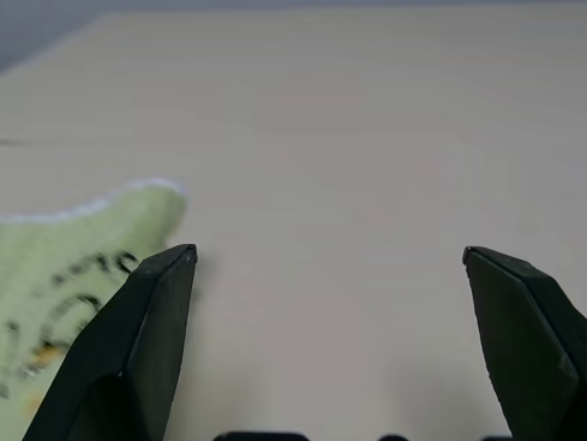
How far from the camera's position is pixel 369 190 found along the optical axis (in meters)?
0.31

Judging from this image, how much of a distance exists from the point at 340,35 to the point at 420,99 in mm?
292

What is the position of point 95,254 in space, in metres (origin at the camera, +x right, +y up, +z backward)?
(-0.076, -0.013, -0.181)

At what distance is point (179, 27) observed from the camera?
0.80 m

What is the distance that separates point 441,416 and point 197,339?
10.3 centimetres

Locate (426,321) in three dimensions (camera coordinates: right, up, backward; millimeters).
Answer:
(59, -45, -212)

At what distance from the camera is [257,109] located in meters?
0.45

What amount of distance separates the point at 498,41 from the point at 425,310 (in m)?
0.56

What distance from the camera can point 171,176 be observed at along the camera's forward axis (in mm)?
337

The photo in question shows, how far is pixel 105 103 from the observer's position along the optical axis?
0.47m

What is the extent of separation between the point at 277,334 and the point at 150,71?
1.492ft

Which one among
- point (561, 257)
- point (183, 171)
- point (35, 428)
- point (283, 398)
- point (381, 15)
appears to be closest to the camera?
point (35, 428)

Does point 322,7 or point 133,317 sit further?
point 322,7

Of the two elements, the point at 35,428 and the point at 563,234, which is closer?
the point at 35,428

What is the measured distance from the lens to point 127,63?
60.5 cm

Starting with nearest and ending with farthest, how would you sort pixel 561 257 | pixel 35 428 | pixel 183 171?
pixel 35 428 < pixel 561 257 < pixel 183 171

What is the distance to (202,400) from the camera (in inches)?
7.11

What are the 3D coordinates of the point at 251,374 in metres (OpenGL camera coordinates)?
(-0.017, -0.062, -0.190)

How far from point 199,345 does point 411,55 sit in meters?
0.51

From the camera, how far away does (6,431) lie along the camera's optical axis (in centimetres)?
12.9

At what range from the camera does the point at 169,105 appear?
464 millimetres

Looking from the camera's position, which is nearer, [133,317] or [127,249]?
[133,317]

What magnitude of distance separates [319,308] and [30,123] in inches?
14.02
